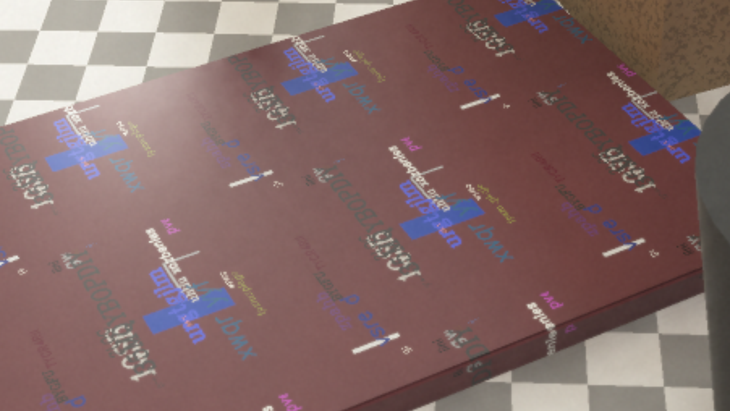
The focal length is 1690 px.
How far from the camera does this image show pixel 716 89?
56.2 centimetres

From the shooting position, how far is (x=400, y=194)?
0.507 meters

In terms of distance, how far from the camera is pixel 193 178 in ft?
1.691

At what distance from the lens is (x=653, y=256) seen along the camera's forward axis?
48.4 cm

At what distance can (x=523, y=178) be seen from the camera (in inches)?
20.17

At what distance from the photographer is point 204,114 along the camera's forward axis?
540 mm

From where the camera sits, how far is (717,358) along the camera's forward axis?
397 mm

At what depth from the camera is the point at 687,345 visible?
0.470m
